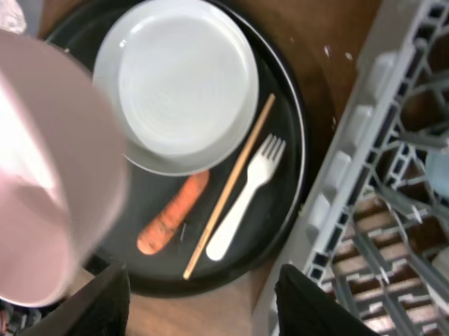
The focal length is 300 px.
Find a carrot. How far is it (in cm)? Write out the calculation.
Location: (156, 234)
Edge pixels: (141, 251), (207, 176)
Apparent size = √((207 - 141)² + (251 - 176)²) = 100 px
Physical size ≈ 11.9 cm
Depth = focal length · physical size / apparent size = 300 · 11.9 / 100 = 35.7 cm
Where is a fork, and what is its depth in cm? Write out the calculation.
Location: (264, 162)
Edge pixels: (214, 260), (277, 137)
Apparent size = √((277 - 214)² + (260 - 137)²) = 138 px
Physical size ≈ 16.0 cm
Depth = focal length · physical size / apparent size = 300 · 16.0 / 138 = 34.8 cm
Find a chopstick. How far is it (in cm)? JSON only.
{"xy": [241, 160], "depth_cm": 33.2}
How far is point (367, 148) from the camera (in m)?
0.214
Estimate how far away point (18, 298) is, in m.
0.149
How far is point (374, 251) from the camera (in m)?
0.264
